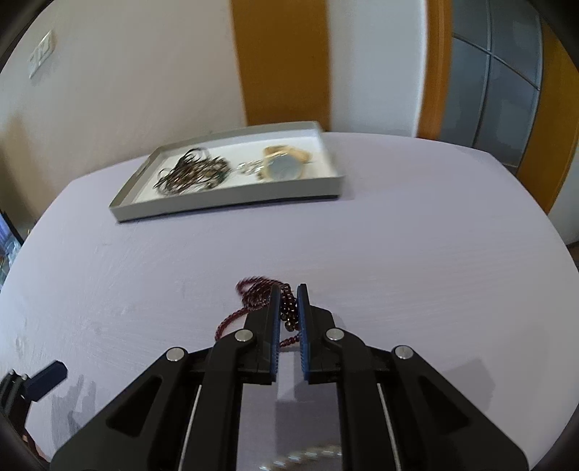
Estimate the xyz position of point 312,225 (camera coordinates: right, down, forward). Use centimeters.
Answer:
(2.2, -1.1, 21.4)

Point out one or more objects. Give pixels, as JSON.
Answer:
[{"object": "dark red bead necklace", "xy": [259, 295]}]

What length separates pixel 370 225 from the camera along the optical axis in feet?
0.689

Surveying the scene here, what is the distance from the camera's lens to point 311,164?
0.295m

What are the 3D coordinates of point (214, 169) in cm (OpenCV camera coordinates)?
(-10.7, -9.5, 29.4)

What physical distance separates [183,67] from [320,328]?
0.475 m

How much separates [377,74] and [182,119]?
404 millimetres

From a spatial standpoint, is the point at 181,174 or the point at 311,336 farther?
the point at 181,174

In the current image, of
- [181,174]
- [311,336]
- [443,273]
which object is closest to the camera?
[311,336]

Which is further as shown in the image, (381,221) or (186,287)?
(381,221)

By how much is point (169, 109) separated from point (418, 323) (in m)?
0.532

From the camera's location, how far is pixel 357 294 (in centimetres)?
16.0

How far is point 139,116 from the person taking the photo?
0.361 m

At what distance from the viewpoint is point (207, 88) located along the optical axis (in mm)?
343

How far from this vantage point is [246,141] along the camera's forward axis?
364mm

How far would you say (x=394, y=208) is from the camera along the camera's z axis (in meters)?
0.226

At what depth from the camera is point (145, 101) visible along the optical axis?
339 mm

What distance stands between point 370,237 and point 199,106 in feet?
1.329
